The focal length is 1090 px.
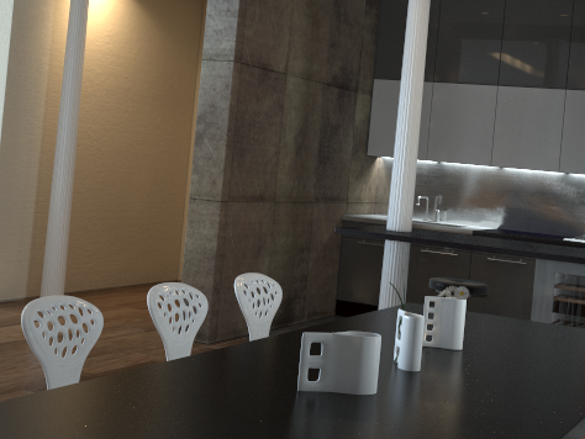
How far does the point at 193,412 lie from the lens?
276 cm

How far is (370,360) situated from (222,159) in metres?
4.78

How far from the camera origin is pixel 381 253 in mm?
9714

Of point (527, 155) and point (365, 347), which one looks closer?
point (365, 347)

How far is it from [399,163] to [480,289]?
3.97 feet

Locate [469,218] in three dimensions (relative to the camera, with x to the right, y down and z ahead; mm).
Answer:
(1640, -10, 10181)

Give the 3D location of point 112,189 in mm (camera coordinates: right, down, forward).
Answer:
(-1667, -283, 10149)

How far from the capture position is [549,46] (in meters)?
9.47

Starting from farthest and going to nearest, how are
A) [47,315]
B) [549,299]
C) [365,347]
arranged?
[549,299] → [47,315] → [365,347]

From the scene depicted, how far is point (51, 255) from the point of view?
8961mm

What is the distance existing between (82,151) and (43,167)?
0.54m

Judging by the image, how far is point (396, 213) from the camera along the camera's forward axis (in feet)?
25.2

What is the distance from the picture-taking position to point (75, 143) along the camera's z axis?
898cm

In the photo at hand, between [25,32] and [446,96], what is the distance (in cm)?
375

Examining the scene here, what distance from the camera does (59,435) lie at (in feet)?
7.97

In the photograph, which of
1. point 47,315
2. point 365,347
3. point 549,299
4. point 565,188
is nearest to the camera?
point 365,347

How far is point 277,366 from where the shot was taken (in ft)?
11.3

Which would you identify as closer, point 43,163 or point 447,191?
point 43,163

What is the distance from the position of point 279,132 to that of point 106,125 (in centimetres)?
214

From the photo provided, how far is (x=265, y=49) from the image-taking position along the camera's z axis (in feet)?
26.8

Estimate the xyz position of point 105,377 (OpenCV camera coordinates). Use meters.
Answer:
(-0.52, 0.44, 3.06)

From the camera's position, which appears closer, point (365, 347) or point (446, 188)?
point (365, 347)

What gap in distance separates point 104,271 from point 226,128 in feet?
9.61
